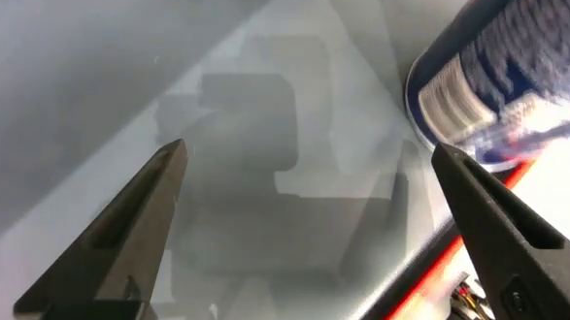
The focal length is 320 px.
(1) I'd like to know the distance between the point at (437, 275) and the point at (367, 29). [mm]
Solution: about 125 mm
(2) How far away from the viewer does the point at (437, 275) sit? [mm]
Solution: about 140 mm
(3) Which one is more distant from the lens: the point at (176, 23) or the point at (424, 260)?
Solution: the point at (176, 23)
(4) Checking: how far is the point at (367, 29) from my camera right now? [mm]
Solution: about 167 mm
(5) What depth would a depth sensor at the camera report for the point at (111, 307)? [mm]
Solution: about 63 mm
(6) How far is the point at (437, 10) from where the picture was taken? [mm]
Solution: about 167 mm
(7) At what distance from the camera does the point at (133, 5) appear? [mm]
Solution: about 177 mm
